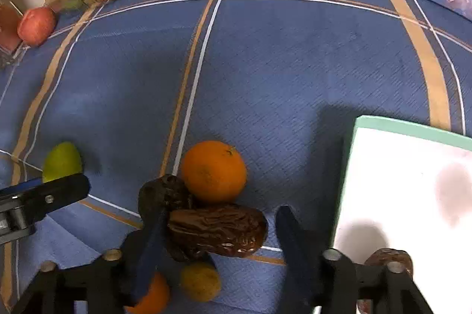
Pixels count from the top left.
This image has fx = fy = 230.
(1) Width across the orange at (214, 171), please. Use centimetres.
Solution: 4 cm
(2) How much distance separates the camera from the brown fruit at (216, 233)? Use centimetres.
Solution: 11 cm
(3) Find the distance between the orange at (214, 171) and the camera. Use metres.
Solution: 0.12 m
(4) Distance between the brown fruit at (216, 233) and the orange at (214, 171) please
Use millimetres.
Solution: 31 mm
